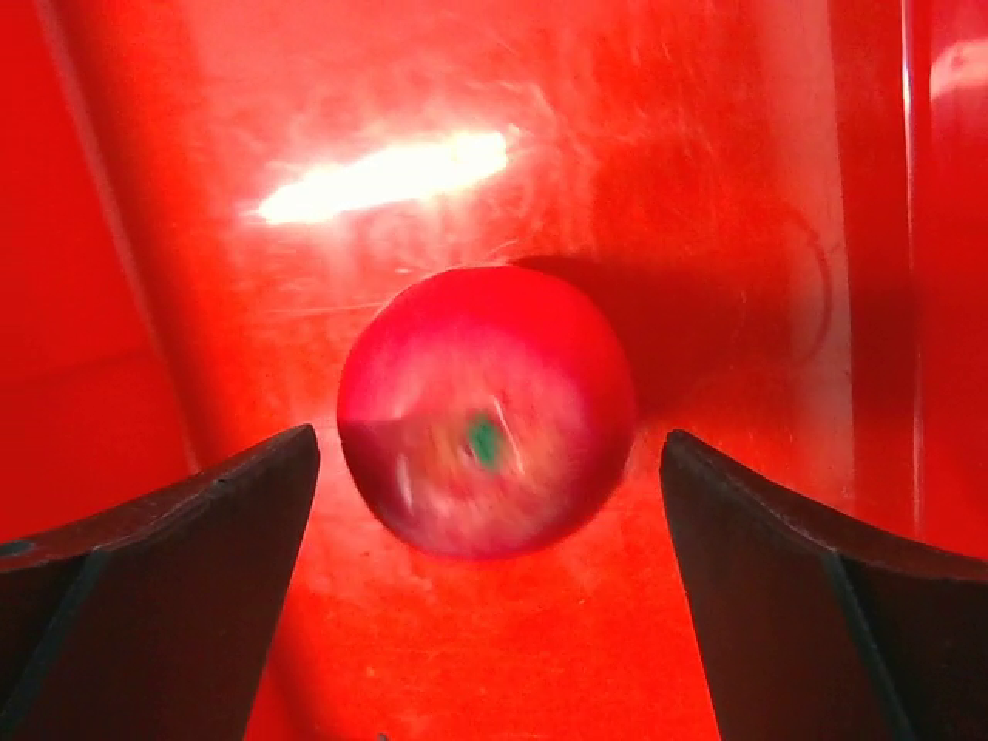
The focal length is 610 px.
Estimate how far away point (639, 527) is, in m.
0.20
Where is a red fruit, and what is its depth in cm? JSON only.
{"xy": [485, 405], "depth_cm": 13.3}
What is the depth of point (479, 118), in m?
0.18
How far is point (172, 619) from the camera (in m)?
0.09
